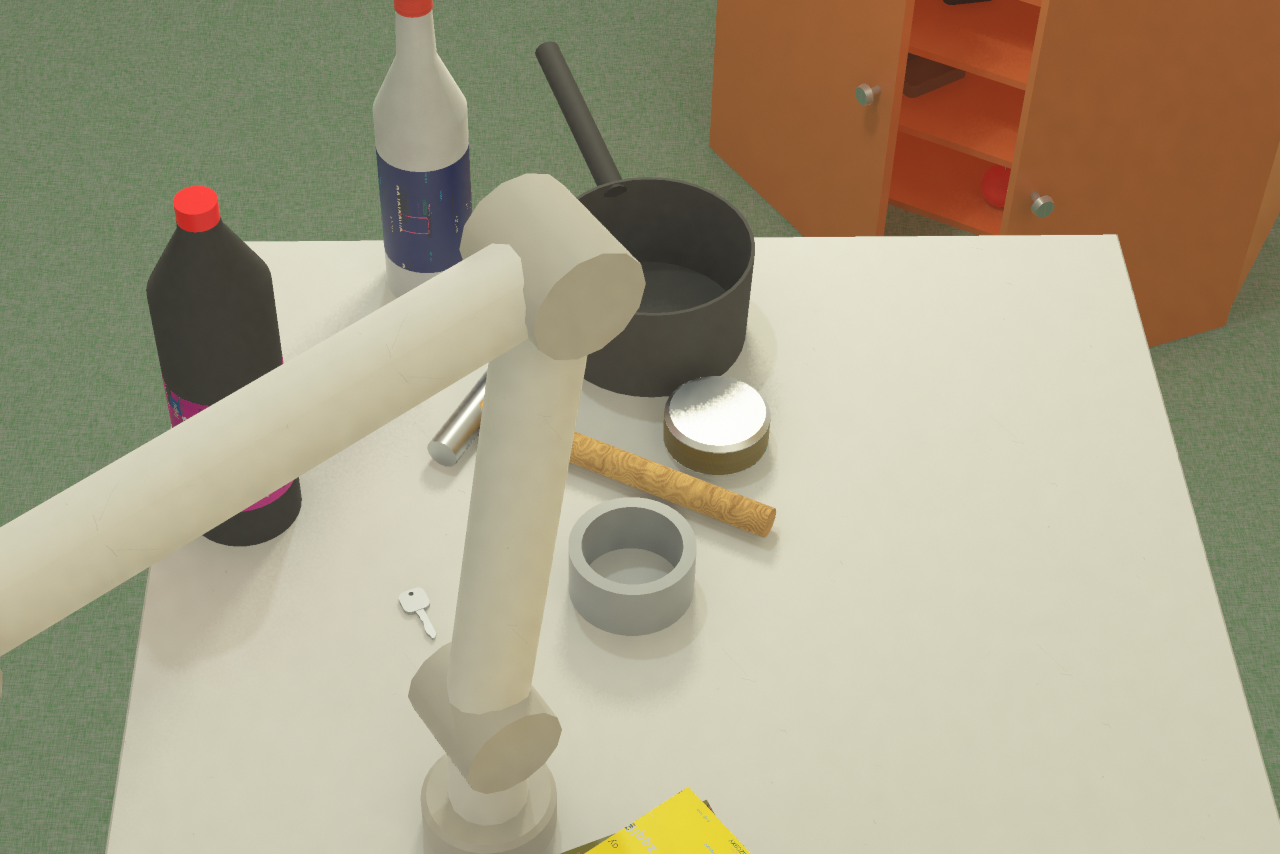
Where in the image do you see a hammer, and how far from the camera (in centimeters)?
(615, 469), 173.2 centimeters

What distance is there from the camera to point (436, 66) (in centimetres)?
173.6

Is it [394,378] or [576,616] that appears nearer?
[394,378]

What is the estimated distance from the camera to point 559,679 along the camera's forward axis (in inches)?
63.53

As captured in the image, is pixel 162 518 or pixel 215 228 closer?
pixel 162 518

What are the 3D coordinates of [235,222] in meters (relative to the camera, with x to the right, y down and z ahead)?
(-0.561, -0.284, 3.057)

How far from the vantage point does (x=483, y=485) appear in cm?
128.1

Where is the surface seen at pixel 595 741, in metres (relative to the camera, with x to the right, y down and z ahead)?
(-0.032, 0.225, 1.576)

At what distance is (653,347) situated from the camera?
1771 millimetres

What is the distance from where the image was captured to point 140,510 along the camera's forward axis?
1070 millimetres

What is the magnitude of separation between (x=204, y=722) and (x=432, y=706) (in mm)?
242

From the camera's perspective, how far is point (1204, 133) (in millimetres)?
2657

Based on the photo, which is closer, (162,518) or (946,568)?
(162,518)

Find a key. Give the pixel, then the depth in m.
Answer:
(417, 607), 1.653 m

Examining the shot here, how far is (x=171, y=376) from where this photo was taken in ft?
5.176

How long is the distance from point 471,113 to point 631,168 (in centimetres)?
26.4

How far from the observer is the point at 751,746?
1.576 metres

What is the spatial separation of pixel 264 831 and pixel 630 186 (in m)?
0.643

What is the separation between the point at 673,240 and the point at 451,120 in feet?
0.808
